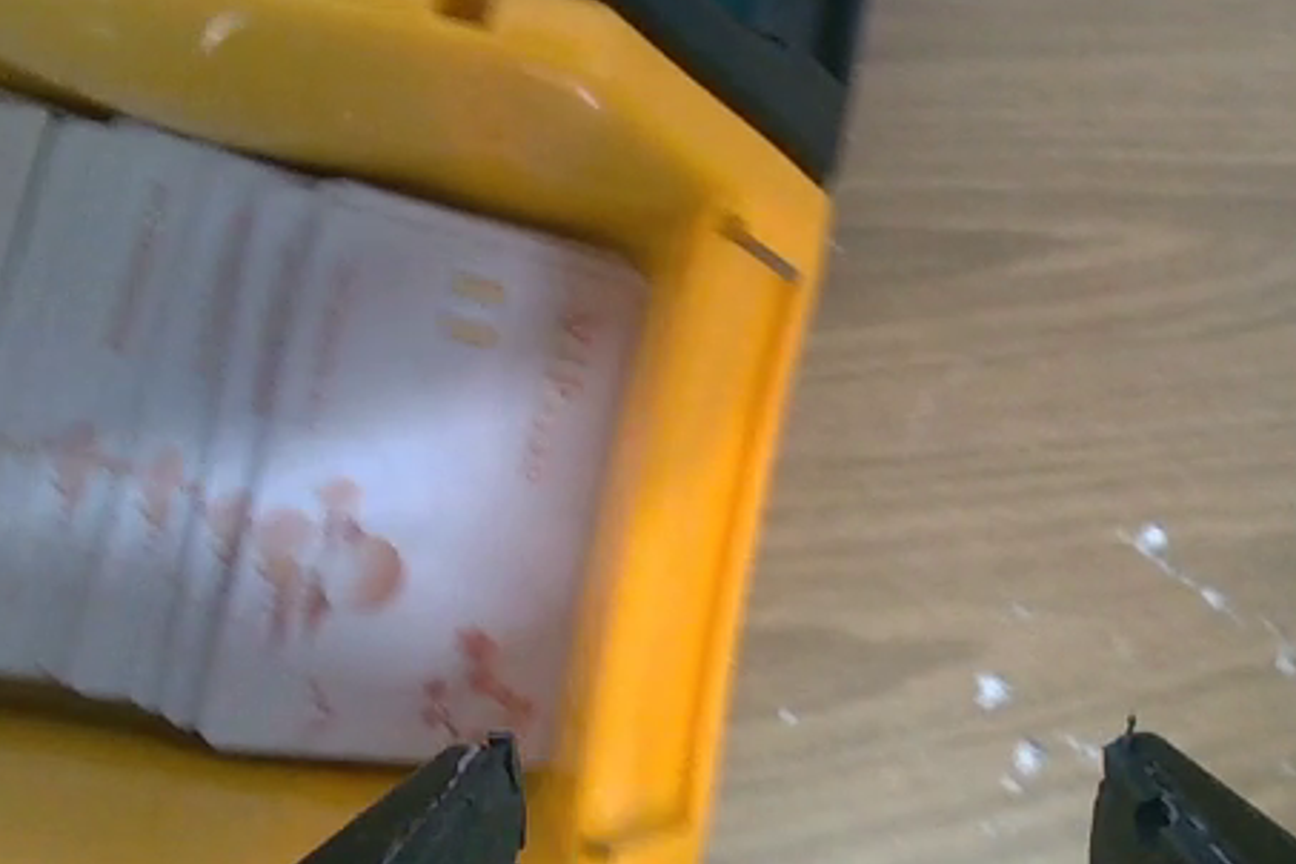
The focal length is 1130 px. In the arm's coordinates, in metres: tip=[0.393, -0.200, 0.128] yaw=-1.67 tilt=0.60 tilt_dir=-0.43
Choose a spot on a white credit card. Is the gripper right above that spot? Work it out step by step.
White credit card: pixel (404, 596)
Going straight down, the gripper lands at: (697, 689)
Gap right in the picture: about -0.045 m
Gap up in the picture: about 0.015 m
Picture right, in the arm's axes = (cos(yaw), sin(yaw)) = (cos(-1.67), sin(-1.67)) = (-0.099, -0.995)
Picture up, in the arm's axes = (-sin(yaw), cos(yaw)) = (0.995, -0.099)
Move = gap right * picture right + gap up * picture up = -0.045 * (-0.099, -0.995) + 0.015 * (0.995, -0.099) = (0.019, 0.043) m
Goal = tip + move = (0.393, -0.200) + (0.019, 0.043) = (0.412, -0.157) m
Distance to move = sqrt(0.019^2 + 0.043^2) = 0.047 m
Lined up (within 0.02 m)? 0.047 >= 0.02, so no
